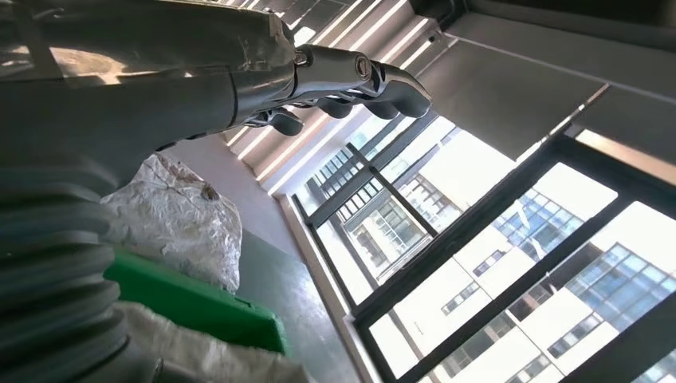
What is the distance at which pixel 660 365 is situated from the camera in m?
1.313
